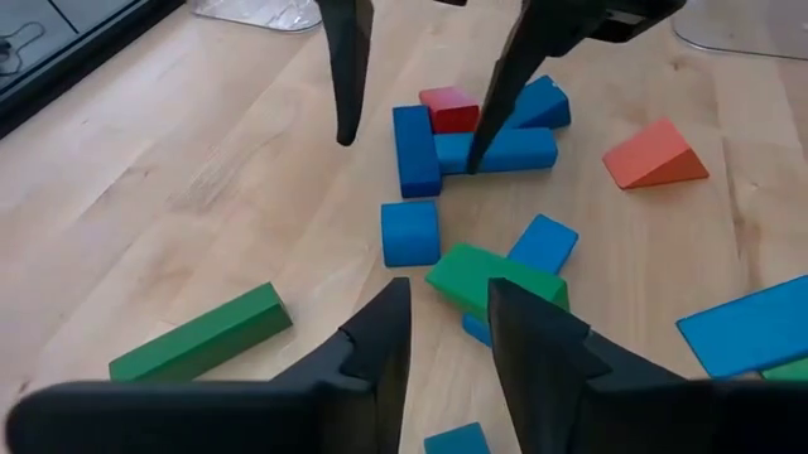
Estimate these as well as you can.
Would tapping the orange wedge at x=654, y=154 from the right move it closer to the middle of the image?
yes

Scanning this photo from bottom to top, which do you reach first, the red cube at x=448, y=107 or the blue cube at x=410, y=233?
the blue cube

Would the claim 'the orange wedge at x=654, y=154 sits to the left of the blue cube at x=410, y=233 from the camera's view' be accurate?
no

